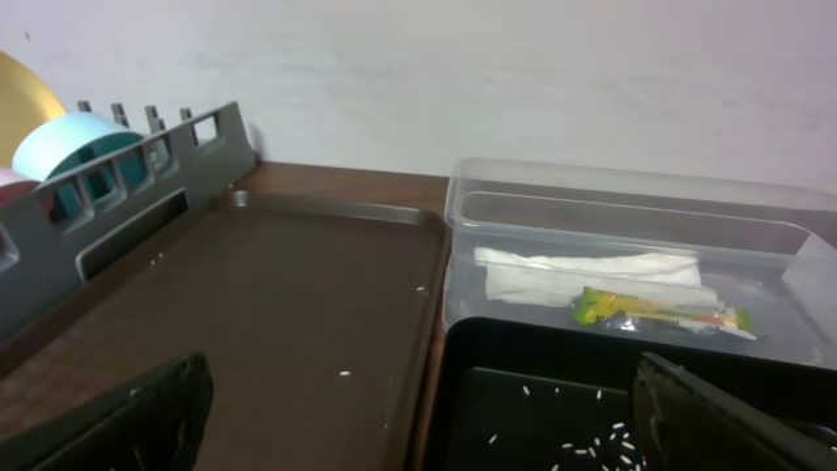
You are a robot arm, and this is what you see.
gripper tip distance to the black tray seen at 504,355	22.7 cm
